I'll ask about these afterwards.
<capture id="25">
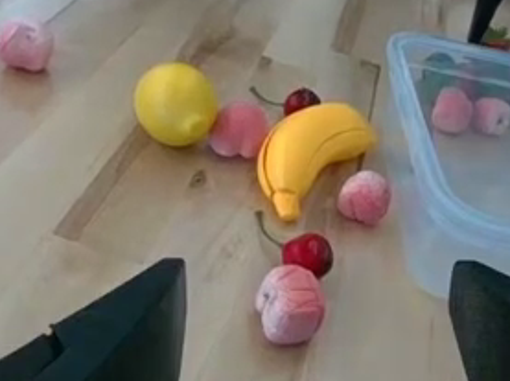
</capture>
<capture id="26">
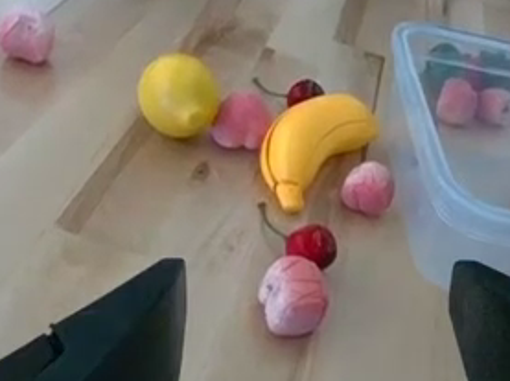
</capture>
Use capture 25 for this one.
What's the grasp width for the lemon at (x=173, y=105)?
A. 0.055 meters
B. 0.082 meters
A. 0.055 meters

